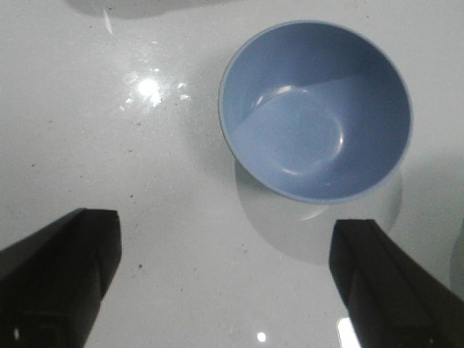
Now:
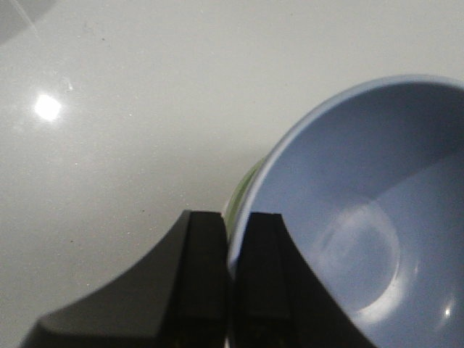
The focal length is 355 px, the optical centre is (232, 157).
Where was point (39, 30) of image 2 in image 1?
out of view
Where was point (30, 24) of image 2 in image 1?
out of view
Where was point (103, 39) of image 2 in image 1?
[364, 17]
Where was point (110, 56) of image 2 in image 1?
[367, 32]
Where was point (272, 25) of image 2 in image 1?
out of view
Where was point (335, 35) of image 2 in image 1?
out of view
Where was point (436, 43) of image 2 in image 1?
out of view
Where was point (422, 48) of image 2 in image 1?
out of view
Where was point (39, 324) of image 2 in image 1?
on the gripper
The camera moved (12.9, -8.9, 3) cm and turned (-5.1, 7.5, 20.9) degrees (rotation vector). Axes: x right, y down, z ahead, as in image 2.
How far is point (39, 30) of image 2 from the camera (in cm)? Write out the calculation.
Match in image 1: out of view, so can't triangulate
Depth by eye ≈ 29.9 cm
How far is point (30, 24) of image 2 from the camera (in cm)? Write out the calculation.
Match in image 1: out of view, so can't triangulate
Depth by eye ≈ 29.9 cm
